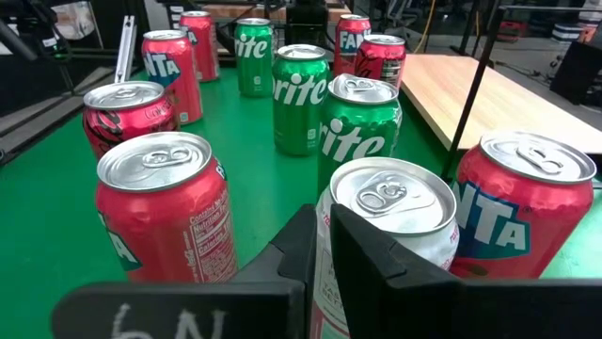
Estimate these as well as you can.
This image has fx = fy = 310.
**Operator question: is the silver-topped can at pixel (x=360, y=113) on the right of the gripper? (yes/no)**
yes

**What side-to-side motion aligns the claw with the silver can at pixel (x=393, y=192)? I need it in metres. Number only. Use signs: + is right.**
+0.030

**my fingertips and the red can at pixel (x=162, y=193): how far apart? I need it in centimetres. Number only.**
8.9

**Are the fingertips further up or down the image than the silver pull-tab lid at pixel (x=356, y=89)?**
down

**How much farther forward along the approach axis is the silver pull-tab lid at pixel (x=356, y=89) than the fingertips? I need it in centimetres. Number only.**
15.8

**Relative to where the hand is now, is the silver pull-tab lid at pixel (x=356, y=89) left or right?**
right

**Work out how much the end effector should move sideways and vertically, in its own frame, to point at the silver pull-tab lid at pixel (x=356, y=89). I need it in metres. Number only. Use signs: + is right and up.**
[+0.034, +0.027]

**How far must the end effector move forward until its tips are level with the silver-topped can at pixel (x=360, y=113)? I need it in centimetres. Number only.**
13.7

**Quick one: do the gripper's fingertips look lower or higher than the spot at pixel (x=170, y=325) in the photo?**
higher

